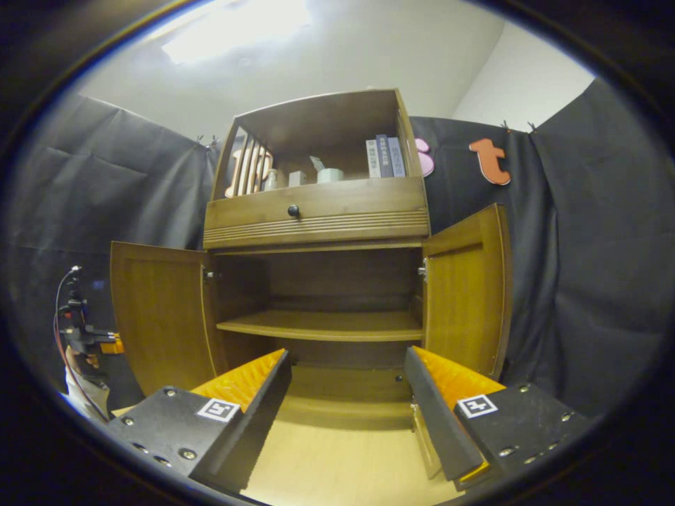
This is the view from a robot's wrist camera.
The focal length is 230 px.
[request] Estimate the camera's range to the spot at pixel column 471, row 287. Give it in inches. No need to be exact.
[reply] I'd estimate 8 inches.
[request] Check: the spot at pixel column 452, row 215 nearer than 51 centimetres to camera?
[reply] nope
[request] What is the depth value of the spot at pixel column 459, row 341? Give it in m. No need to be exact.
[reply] 0.24 metres or so.
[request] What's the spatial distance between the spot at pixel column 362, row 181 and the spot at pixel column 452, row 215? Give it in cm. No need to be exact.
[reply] Roughly 53 centimetres in a straight line.
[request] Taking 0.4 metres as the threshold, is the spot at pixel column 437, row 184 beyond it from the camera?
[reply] yep
